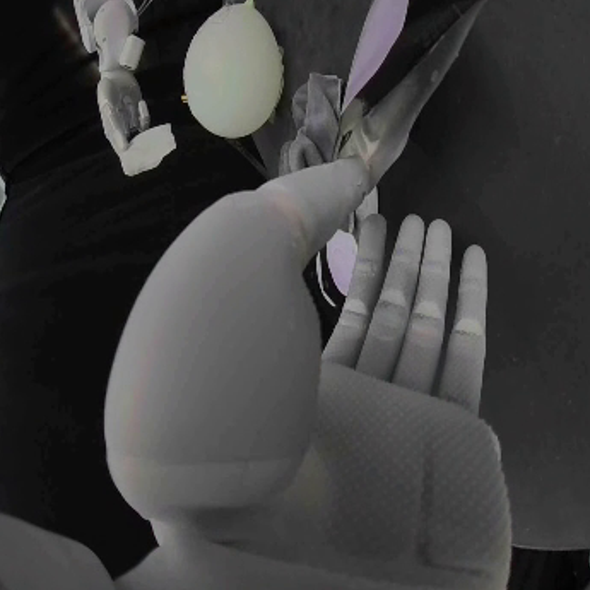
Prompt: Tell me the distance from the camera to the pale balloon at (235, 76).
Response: 10 in.

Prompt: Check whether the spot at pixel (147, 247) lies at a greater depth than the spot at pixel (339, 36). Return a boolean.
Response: True

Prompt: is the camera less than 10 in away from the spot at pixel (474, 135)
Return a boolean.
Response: True

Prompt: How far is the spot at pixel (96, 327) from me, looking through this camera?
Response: 24 in.

